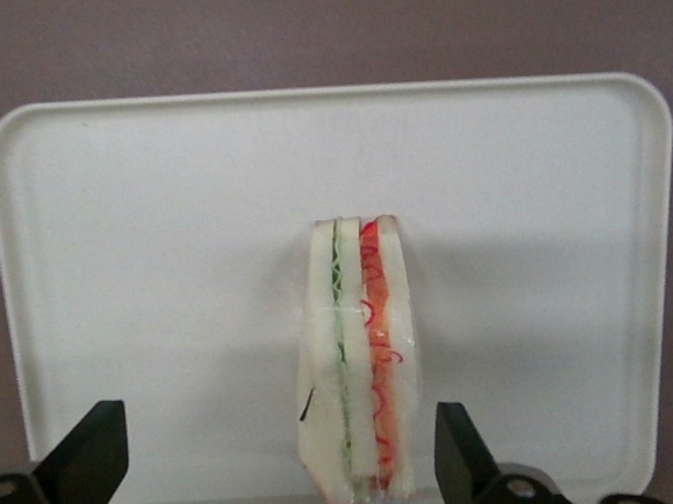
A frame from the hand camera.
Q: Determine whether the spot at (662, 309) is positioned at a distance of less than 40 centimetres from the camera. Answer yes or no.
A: Yes
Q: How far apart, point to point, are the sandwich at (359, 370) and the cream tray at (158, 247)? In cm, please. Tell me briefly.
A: Approximately 14.0 centimetres.
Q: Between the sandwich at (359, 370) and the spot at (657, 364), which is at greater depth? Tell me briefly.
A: The spot at (657, 364), it's more distant.
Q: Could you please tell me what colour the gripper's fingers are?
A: The gripper's fingers are black.
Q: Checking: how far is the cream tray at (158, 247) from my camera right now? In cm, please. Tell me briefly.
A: The cream tray at (158, 247) sits about 30.3 centimetres away.
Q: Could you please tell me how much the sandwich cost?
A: Can't tell from the photo
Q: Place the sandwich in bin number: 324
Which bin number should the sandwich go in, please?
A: Bin 324
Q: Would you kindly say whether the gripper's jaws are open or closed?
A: Open
